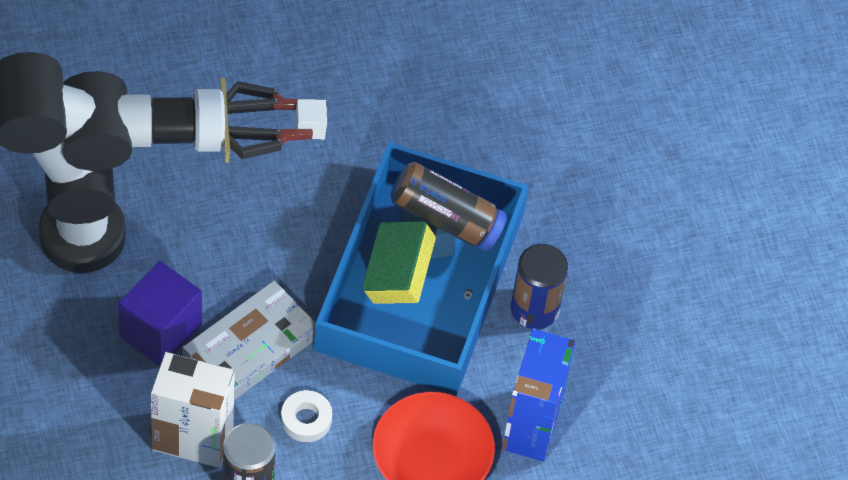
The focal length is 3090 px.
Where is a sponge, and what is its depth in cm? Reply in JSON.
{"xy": [399, 262], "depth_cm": 405.9}
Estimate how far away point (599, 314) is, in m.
4.158
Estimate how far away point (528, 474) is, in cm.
402.9
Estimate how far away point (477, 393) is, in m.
4.085
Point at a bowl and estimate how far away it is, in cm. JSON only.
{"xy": [433, 440], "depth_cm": 404.1}
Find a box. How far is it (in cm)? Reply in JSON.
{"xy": [255, 337], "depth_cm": 407.2}
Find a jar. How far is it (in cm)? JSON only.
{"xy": [448, 206], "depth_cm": 407.5}
